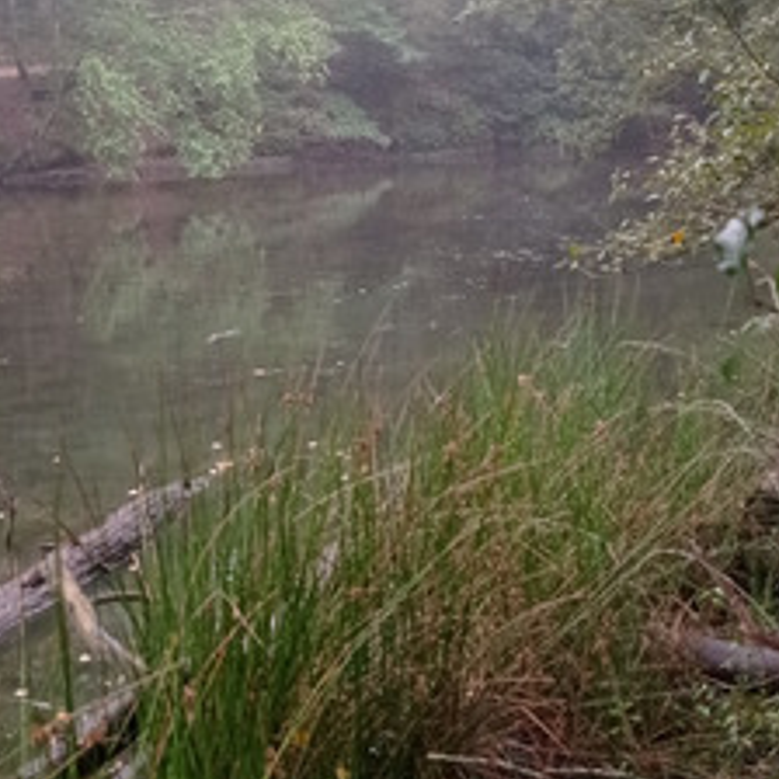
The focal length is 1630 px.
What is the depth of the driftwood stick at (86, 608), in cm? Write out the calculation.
Opposite edges: (56, 552), (133, 671)
Real span: about 22.2 cm
Span in the image = sqrt((133 - 56)^2 + (671 - 552)^2) = 142 px
Distance from the camera = focal length * real span / span in the image = 1630 * 22.2 / 142 = 254.8 cm
